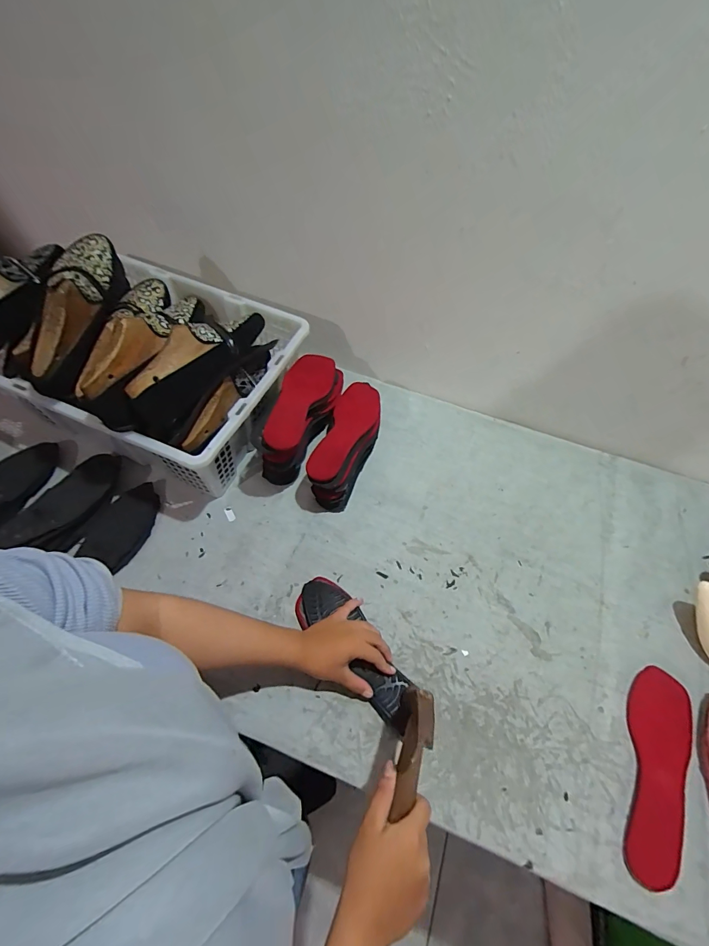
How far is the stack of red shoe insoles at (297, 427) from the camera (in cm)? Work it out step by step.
Edges: (324, 356), (271, 483)
Real size: about 25.0 cm
Size in the image = sqrt((324 - 271)^2 + (483 - 356)^2) = 138 px
Focal length: about 390 px
Distance = focal length * real size / size in the image = 390 * 25.0 / 138 = 70.7 cm
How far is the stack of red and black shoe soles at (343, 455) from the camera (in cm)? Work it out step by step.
Edges: (372, 386), (317, 503)
Real size: about 23.7 cm
Size in the image = sqrt((372 - 317)^2 + (503 - 386)^2) = 129 px
Distance = focal length * real size / size in the image = 390 * 23.7 / 129 = 71.7 cm
